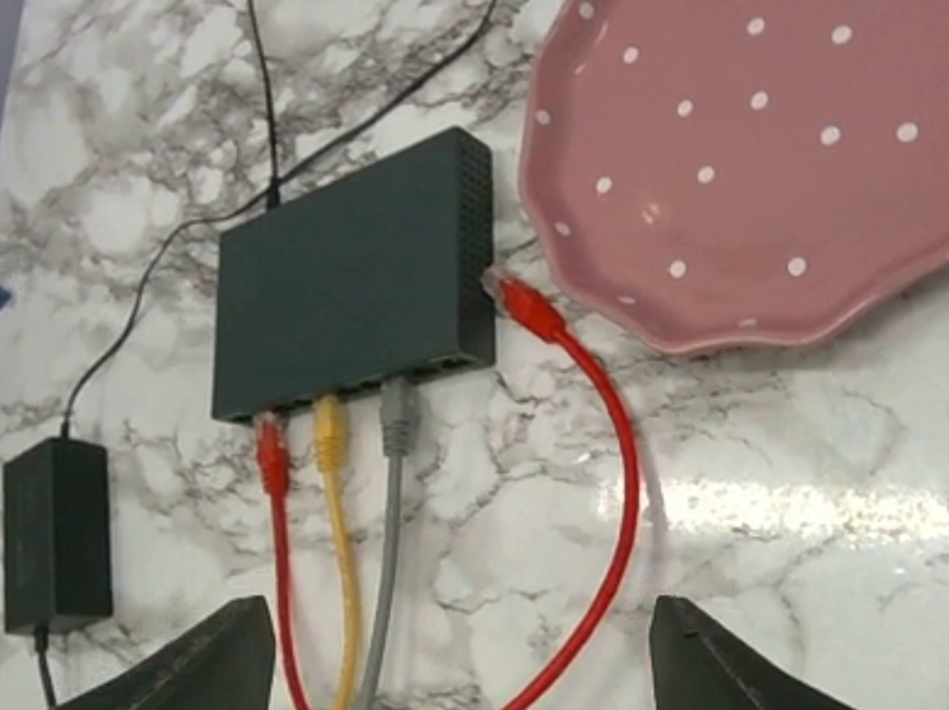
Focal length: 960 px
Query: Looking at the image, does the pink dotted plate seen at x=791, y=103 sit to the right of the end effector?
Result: yes
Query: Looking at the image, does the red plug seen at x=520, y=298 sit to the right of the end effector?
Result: yes
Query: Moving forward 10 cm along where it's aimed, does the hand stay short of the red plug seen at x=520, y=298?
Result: yes
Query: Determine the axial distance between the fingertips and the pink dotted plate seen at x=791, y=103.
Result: 9.0 in
